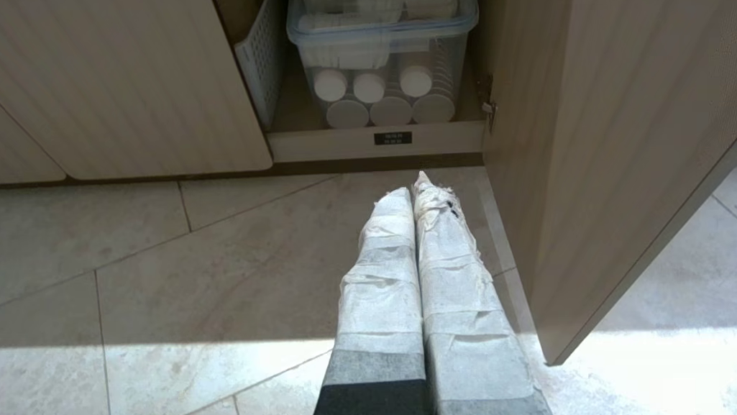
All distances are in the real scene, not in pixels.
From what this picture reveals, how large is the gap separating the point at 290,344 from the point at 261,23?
1.826 feet

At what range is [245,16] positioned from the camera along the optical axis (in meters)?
0.807

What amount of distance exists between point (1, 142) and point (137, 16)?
0.443 meters

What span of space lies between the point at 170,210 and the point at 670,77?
0.891 meters

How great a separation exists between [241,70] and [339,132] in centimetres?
20.3

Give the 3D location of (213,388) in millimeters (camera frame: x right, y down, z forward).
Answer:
(-246, 289, 727)

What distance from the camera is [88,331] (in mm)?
808

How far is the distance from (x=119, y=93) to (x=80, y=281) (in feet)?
1.209

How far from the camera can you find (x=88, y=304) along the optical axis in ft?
2.762

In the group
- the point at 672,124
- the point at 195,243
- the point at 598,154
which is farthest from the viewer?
the point at 195,243

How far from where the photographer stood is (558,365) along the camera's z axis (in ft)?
2.268

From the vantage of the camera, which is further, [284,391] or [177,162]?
[177,162]

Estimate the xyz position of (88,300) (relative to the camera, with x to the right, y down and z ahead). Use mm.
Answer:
(-512, 171, 846)

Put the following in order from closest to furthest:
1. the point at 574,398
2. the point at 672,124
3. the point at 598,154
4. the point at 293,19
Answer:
the point at 672,124, the point at 598,154, the point at 574,398, the point at 293,19

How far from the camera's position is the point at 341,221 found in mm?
901

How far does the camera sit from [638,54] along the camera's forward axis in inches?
14.18

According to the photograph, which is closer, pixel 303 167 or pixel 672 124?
pixel 672 124

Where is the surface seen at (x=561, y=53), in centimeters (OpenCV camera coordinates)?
(20.5, -16.2, 48.9)

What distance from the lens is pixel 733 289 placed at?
29.13 inches

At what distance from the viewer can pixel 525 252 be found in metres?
0.685

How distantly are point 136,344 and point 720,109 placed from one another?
0.848 meters

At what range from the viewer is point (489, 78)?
78.0 cm

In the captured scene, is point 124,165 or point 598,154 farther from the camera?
point 124,165
